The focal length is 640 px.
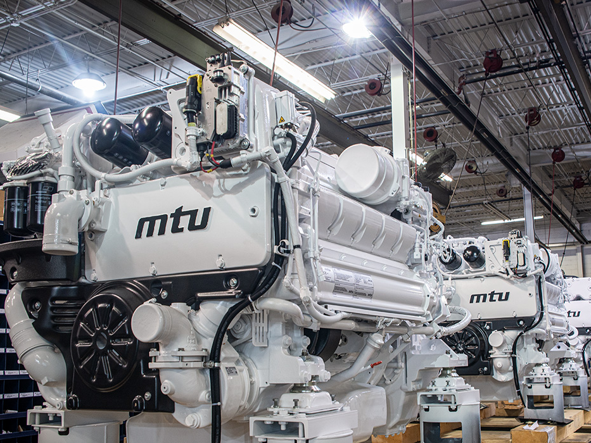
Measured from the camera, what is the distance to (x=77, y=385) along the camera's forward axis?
3561mm

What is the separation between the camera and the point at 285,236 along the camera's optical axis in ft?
10.7

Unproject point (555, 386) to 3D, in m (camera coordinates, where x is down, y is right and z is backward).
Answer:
(2.03, 3.20, -7.73)

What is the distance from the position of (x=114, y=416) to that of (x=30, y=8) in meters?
7.24

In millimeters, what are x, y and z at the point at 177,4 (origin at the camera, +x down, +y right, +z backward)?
(-3160, -1722, -9426)

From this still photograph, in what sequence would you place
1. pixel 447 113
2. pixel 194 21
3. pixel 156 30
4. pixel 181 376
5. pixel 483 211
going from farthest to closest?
pixel 483 211, pixel 447 113, pixel 194 21, pixel 156 30, pixel 181 376

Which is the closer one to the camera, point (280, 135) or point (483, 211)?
point (280, 135)

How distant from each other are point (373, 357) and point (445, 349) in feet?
5.03

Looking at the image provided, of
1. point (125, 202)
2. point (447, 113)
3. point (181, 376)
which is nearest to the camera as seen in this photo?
point (181, 376)

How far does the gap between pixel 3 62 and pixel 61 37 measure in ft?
5.39

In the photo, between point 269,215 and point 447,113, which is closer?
point 269,215

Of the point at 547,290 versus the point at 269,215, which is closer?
the point at 269,215

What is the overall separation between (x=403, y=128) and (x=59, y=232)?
636 cm

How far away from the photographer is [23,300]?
3929mm

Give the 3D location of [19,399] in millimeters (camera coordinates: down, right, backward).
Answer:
(1609, -2492, -5926)

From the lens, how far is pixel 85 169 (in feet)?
12.5

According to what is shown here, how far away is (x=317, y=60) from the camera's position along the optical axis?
36.9 feet

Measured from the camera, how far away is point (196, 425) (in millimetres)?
3123

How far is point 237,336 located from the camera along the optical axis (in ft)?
11.3

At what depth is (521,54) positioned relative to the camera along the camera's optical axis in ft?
36.1

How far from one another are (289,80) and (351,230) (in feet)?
12.9

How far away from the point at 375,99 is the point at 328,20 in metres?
3.52

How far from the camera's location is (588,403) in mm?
9394
